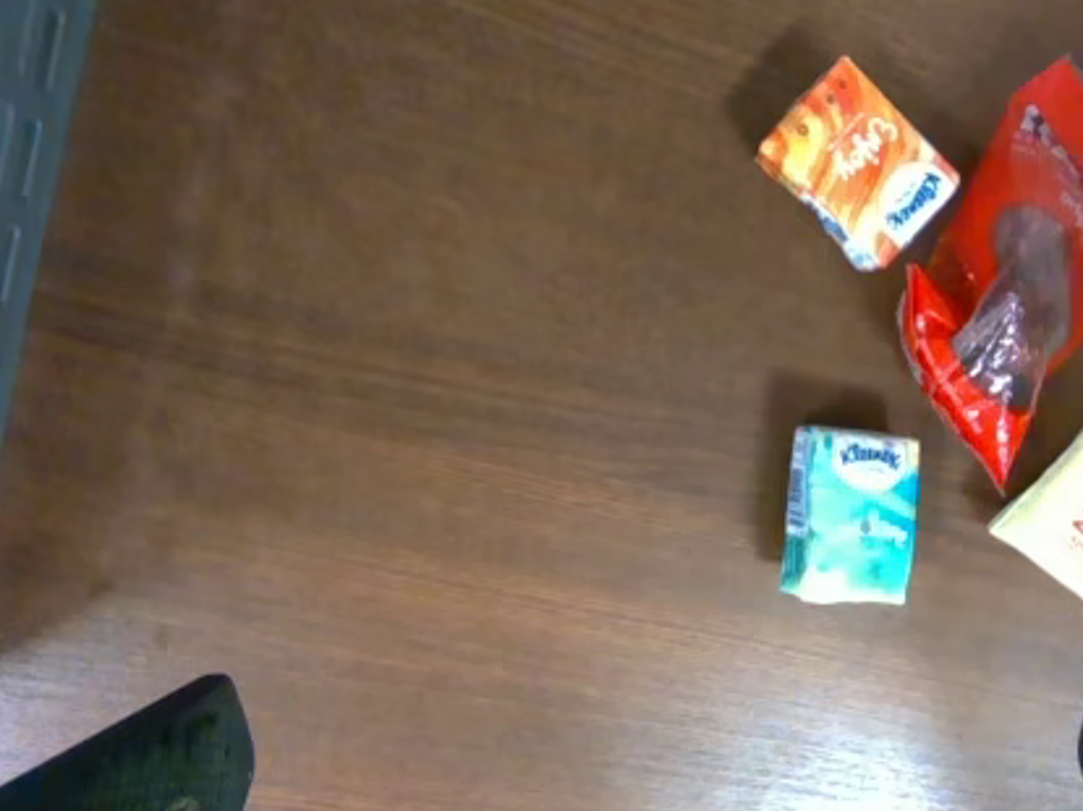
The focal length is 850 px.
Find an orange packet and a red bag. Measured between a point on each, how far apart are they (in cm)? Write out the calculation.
Orange packet: at (846, 155), depth ≈ 35.1 cm
Red bag: at (1055, 244), depth ≈ 36.8 cm
Offset across the image ≈ 10.0 cm
Depth offset = 36.8 − 35.1 = 1.7 cm
Straight-line distance = √(offset across the image² + depth offset²) = √(10.0² + 1.7²) = 10.1 cm
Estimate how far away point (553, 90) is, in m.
0.355
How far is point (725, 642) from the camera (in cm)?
39.4
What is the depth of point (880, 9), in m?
0.378
